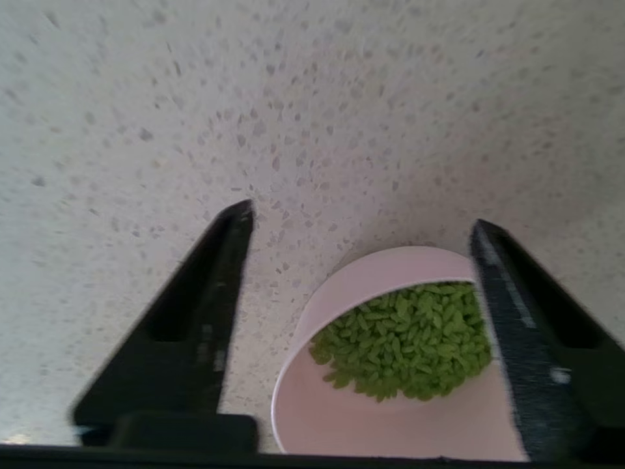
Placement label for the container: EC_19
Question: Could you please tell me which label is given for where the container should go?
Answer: The container should go to the place labelled EC_19.

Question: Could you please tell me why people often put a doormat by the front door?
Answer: People use a doormat to wipe dirt and moisture off their shoes before going inside.

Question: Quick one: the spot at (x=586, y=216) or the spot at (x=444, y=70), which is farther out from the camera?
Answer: The spot at (x=586, y=216)

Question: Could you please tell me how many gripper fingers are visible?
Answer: There are two gripper fingers visible.

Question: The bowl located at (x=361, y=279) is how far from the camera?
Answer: Approx. 0.158 meters

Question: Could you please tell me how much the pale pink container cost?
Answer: Sorry, I can't tell from the photo.

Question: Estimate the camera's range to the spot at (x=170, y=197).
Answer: Approx. 0.166 meters

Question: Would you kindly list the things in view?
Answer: A pale pink container, small green pieces, a speckled surface and dark gripper fingers.

